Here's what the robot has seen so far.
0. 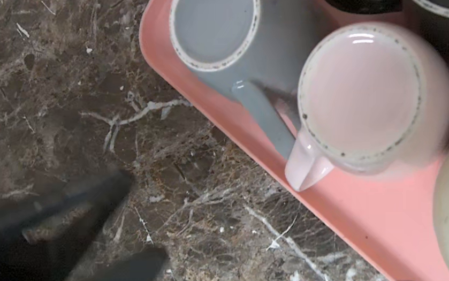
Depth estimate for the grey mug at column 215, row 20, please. around 17.8 cm
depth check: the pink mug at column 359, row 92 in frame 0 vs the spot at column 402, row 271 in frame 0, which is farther the spot at column 402, row 271 in frame 0
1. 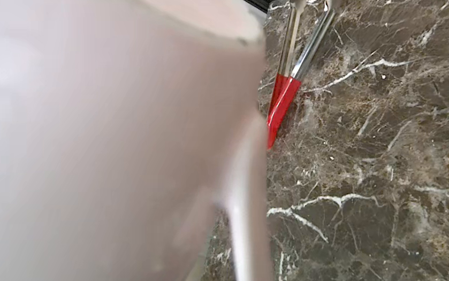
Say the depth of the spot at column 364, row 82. around 44.1 cm
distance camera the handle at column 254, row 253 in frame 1 around 8.0 cm
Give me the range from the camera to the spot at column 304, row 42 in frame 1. around 59.6 cm
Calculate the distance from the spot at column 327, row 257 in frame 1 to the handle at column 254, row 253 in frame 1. around 38.3 cm
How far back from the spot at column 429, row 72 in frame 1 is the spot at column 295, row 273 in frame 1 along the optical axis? around 12.3 cm
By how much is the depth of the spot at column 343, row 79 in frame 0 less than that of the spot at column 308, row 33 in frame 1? 45.2 cm
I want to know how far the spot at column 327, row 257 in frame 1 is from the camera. around 42.8 cm
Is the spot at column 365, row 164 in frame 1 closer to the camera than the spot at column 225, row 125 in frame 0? no
